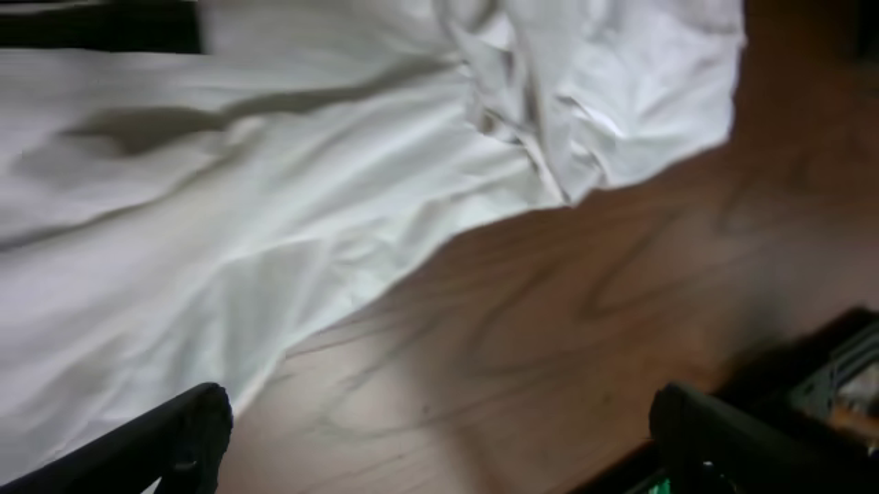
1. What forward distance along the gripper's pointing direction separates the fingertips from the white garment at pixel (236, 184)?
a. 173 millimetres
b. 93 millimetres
b. 93 millimetres
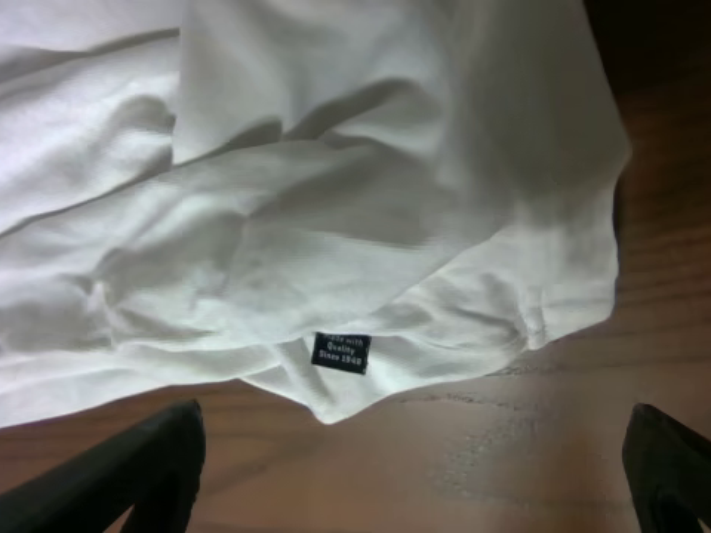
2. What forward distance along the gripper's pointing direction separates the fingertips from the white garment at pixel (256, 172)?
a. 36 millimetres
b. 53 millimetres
a. 36 millimetres
